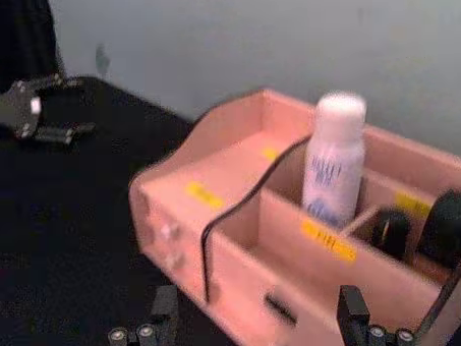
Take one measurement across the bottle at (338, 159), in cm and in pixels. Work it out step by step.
True size ≈ 4.2 cm
Opposite edges: (306, 155), (363, 163)
Size in pixels = √((363 - 306)² + (163 - 155)²) = 58 px
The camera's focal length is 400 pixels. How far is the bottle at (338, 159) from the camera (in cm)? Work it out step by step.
Depth = focal length × true size / size in pixels = 400 × 4.2 / 58 = 29.0 cm
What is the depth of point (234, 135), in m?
0.460
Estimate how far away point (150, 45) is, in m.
0.727
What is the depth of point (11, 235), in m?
0.458
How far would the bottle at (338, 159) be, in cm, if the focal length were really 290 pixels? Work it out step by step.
Depth = focal length × true size / size in pixels = 290 × 4.2 / 58 = 21.0 cm
